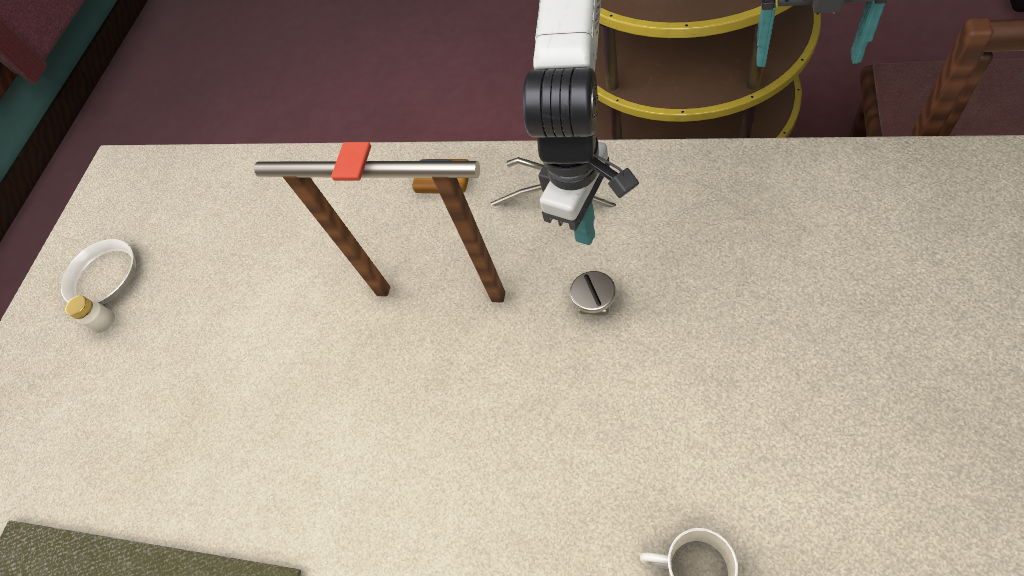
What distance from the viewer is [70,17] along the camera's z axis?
262.9 cm

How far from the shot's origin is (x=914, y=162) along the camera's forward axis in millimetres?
1110

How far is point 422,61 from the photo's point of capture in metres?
2.642

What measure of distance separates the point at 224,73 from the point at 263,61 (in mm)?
184

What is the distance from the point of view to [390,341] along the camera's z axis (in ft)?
3.744

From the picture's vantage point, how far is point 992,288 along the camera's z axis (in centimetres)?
98.1

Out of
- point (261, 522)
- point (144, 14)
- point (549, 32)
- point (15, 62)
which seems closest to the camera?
point (549, 32)

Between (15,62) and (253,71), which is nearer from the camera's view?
(15,62)

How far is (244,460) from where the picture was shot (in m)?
1.085

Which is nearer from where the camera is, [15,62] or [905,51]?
[905,51]

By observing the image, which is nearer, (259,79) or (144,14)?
(259,79)

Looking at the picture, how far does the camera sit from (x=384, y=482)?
102.0 centimetres

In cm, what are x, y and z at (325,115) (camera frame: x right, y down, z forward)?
(-74.8, -69.2, 259.9)

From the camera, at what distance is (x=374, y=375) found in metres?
1.115

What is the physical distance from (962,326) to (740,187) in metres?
0.401

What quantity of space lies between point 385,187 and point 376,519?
648 millimetres

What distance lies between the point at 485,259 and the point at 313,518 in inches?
19.14

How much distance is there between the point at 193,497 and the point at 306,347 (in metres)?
0.301

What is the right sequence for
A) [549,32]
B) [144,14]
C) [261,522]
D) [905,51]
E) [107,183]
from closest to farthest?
[549,32] < [261,522] < [107,183] < [905,51] < [144,14]

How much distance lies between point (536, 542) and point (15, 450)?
978mm

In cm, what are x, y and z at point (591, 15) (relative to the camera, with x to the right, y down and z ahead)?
(8.7, -29.8, 71.0)

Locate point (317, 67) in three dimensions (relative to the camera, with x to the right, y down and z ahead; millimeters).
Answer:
(-826, -937, 2754)

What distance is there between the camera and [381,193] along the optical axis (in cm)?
131.2
